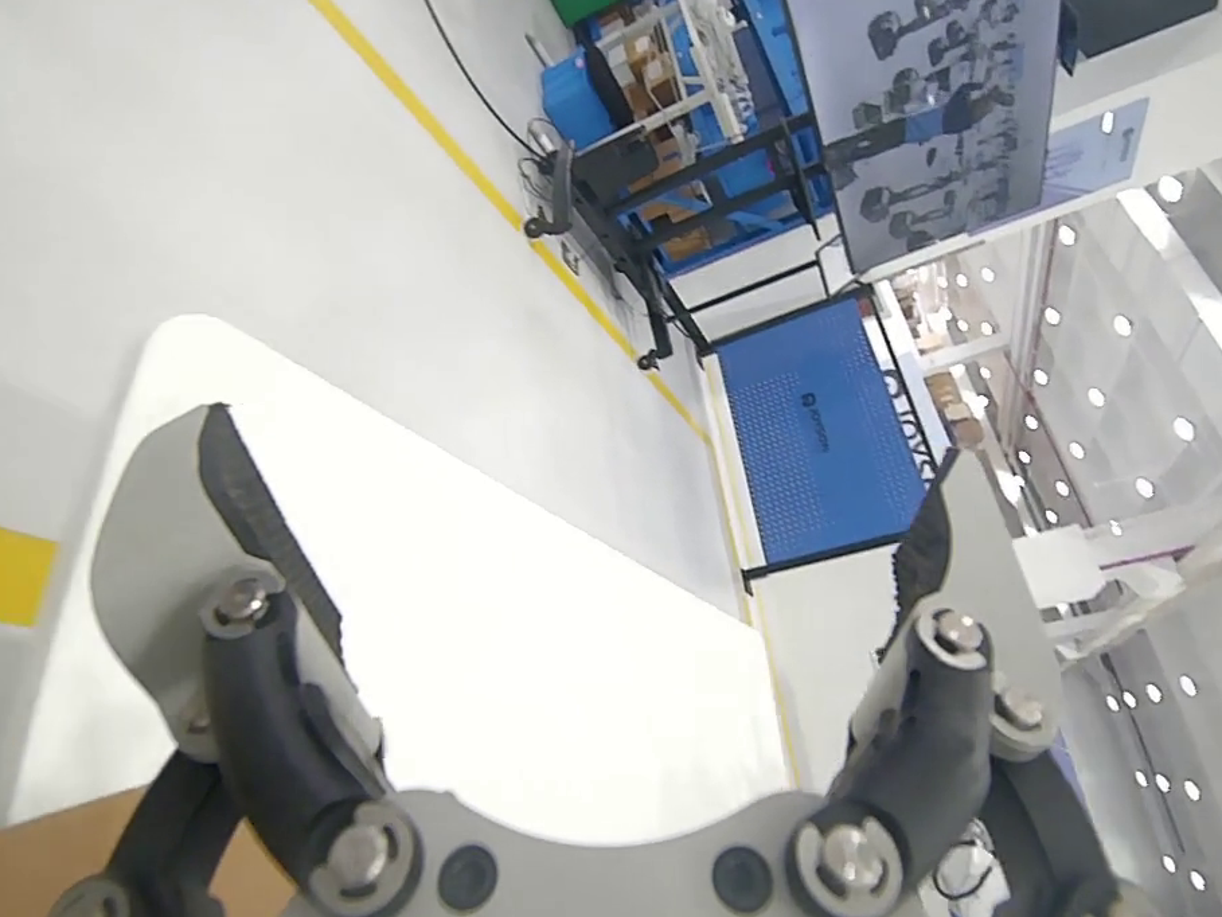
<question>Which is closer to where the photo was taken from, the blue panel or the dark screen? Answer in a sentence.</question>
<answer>From the camera's viewpoint, the closer of the blue panel and the dark screen is the dark screen.</answer>
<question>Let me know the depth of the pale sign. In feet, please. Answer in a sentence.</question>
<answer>The distance from the camera to the pale sign is 9.8ft.</answer>
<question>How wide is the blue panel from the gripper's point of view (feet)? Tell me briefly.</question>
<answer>The breadth of the blue panel is about 3.0ft.</answer>
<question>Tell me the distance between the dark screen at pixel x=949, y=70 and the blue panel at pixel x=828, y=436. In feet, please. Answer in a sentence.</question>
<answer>The straight-line distance between the dark screen and the blue panel is 6.9ft.</answer>
